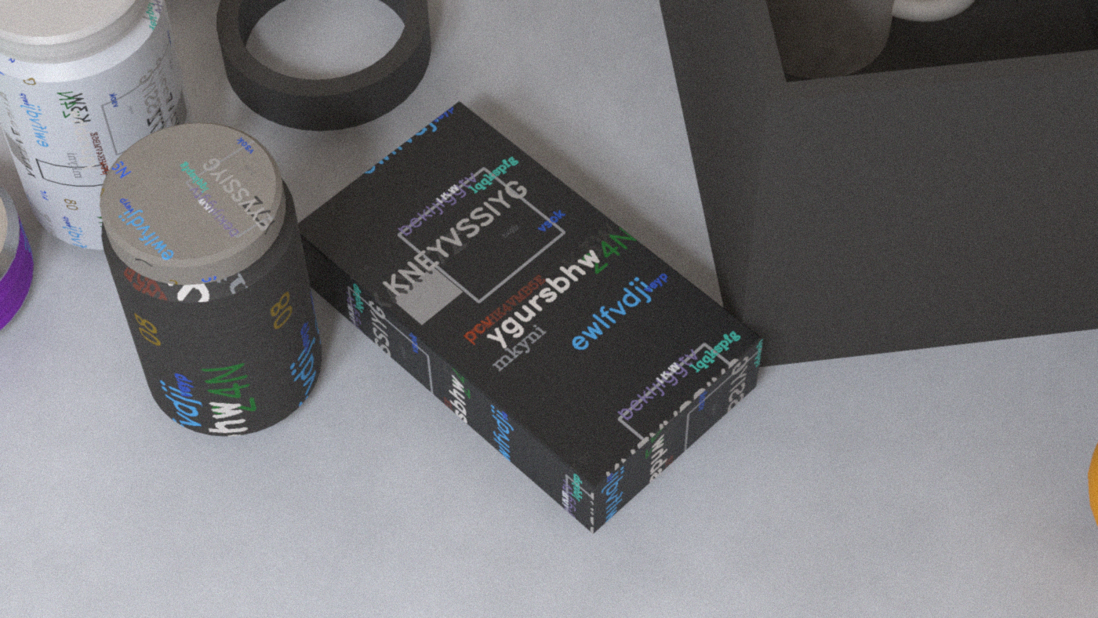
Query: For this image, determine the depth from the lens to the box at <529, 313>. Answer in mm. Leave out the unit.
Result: 812
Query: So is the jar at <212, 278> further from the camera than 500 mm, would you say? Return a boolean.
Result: True
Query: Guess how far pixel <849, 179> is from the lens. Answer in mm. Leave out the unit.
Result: 742
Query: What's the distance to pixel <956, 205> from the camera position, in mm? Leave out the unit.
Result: 763
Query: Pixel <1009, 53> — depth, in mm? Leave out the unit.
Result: 930
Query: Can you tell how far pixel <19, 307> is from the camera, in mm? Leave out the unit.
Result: 855
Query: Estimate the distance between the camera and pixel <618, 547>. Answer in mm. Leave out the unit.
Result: 795
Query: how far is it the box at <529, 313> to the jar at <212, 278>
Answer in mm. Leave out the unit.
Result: 137
